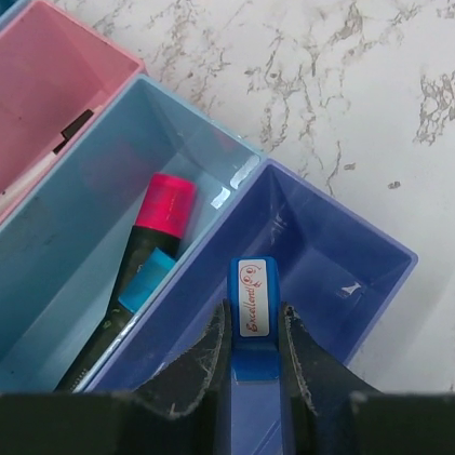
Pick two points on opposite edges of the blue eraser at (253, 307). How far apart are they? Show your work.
True span ≈ 4.7 cm
Endpoints: (253, 257), (253, 380)
Span in pixels = 380 − 257 = 123 px
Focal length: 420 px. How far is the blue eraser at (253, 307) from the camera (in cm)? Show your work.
Depth = focal length × true span / span in pixels = 420 × 4.7 / 123 = 16.0 cm
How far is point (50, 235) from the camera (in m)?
0.203
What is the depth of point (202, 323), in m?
0.227
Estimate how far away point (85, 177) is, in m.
0.200
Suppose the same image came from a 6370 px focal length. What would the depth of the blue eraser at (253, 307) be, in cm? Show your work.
Depth = focal length × true span / span in pixels = 6370 × 4.7 / 123 = 243.4 cm
